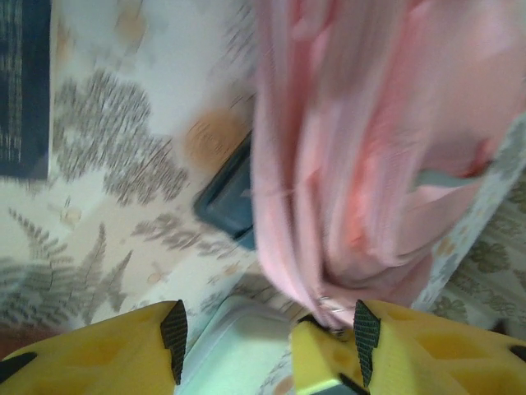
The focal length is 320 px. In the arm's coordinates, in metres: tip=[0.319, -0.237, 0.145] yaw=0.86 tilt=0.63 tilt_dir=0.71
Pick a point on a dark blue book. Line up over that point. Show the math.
Dark blue book: at (25, 18)
Going straight down, the gripper lands at: (140, 167)
Gap right in the image: about -0.031 m
Gap up in the image: about 0.076 m
Image right, in the arm's axes = (cos(yaw), sin(yaw)) = (cos(0.86), sin(0.86)) = (0.652, 0.758)
Image up, in the arm's axes = (-sin(yaw), cos(yaw)) = (-0.758, 0.652)
Move = gap right * image right + gap up * image up = -0.031 * (0.652, 0.758) + 0.076 * (-0.758, 0.652) = (-0.078, 0.026) m
Target = tip + move = (0.319, -0.237) + (-0.078, 0.026) = (0.241, -0.211) m
Length of the move = sqrt((-0.078)^2 + 0.026^2) = 0.082 m
Already lined up (within 0.02 m)? 0.082 >= 0.02, so no
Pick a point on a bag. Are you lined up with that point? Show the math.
Bag: at (389, 100)
Going straight down, the gripper lands at: (140, 167)
Gap right in the image: about 0.092 m
Gap up in the image: about 0.041 m
Image right, in the arm's axes = (cos(yaw), sin(yaw)) = (cos(0.86), sin(0.86)) = (0.652, 0.758)
Image up, in the arm's axes = (-sin(yaw), cos(yaw)) = (-0.758, 0.652)
Move = gap right * image right + gap up * image up = 0.092 * (0.652, 0.758) + 0.041 * (-0.758, 0.652) = (0.029, 0.096) m
Target = tip + move = (0.319, -0.237) + (0.029, 0.096) = (0.348, -0.141) m
Length of the move = sqrt(0.029^2 + 0.096^2) = 0.100 m
Lined up (within 0.02 m)? 0.100 >= 0.02, so no
